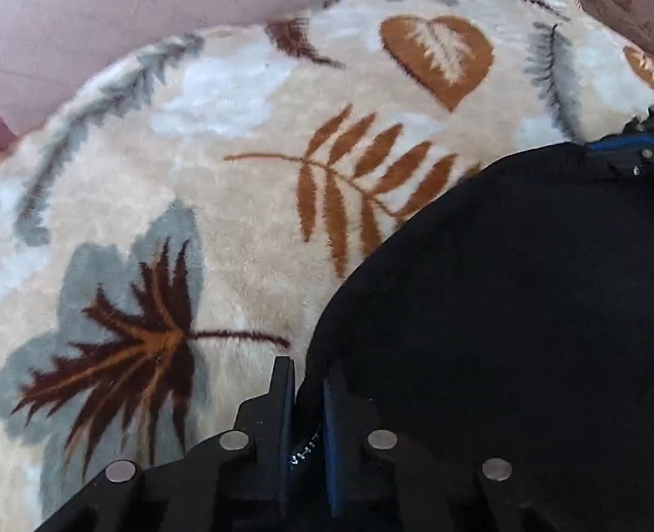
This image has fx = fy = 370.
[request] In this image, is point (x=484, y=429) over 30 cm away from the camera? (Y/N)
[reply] N
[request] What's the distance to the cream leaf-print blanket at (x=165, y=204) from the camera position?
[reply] 17.5 cm
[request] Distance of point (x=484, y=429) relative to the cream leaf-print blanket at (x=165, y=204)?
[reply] 18.0 cm
